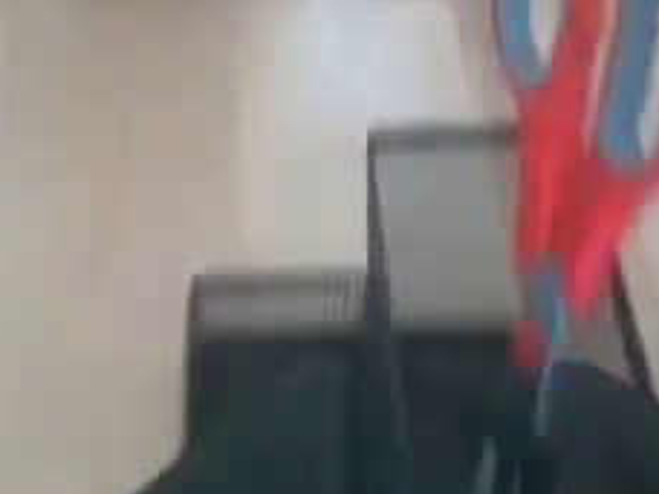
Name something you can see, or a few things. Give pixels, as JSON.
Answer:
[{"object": "black mesh organizer", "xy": [437, 218]}, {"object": "red-handled scissors", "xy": [591, 215]}]

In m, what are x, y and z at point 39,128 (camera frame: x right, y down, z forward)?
(-0.112, -0.046, 0.366)

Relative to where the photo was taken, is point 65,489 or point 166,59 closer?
point 65,489

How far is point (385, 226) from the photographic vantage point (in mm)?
228

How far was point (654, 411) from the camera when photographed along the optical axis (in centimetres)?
8.8

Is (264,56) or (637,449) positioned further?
(264,56)

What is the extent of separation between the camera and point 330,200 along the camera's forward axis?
347 mm

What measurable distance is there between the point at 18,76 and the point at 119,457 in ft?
0.58

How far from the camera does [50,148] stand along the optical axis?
360mm

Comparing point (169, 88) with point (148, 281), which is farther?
point (169, 88)

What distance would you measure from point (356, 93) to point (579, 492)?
0.980 ft

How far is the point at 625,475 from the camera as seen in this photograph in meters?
0.08

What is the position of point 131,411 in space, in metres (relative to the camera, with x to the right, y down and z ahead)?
(-0.062, 0.052, 0.295)

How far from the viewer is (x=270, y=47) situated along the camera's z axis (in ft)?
1.30

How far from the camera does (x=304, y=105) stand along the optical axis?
376mm

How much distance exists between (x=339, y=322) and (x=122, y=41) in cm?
17.9

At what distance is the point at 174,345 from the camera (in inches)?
12.18

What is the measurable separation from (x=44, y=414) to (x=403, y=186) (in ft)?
0.46
